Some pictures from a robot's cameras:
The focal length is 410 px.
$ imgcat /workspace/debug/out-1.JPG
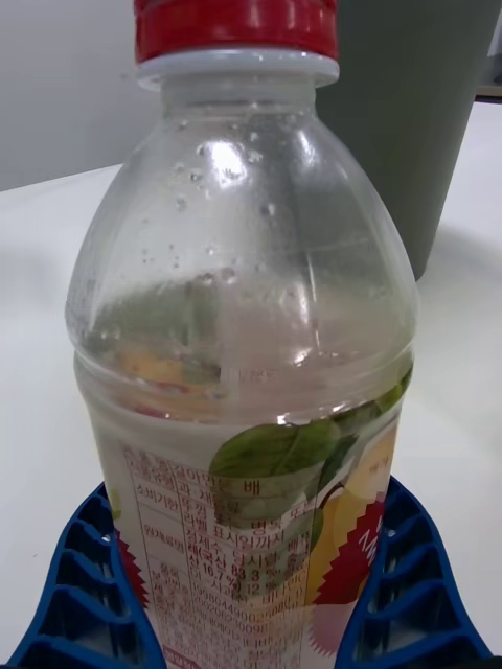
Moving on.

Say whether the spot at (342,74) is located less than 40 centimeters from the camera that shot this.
yes
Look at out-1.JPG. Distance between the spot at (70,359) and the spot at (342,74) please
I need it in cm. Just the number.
27.0
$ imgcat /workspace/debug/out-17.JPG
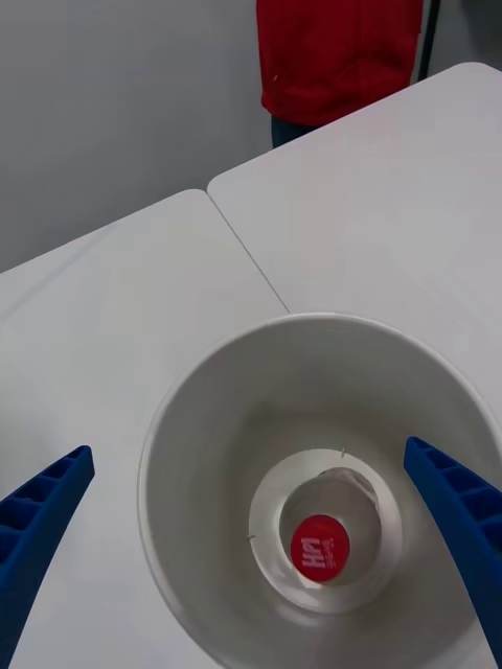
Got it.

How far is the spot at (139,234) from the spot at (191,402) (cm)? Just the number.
49.5
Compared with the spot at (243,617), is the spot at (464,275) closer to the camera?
no
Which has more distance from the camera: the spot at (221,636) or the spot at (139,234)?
spot at (139,234)
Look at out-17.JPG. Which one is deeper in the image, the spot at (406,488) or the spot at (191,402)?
spot at (406,488)
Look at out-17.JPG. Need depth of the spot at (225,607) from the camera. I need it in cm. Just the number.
25.8
